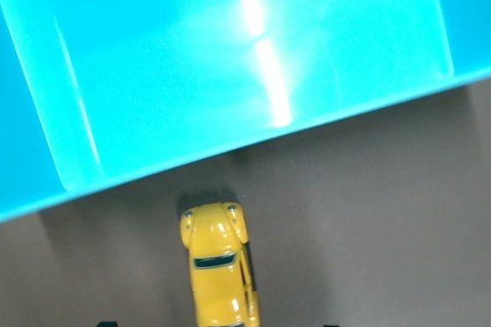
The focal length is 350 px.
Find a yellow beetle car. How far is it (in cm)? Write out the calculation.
Pixel: (213, 228)
Edges: (190, 278), (251, 267)
Apparent size = sqrt((251 - 190)^2 + (278 - 267)^2) = 62 px
True size: about 4.5 cm
Depth = focal length * true size / apparent size = 350 * 4.5 / 62 = 25.4 cm
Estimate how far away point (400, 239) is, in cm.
26.2
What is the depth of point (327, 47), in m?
0.246
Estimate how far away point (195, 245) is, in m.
0.248
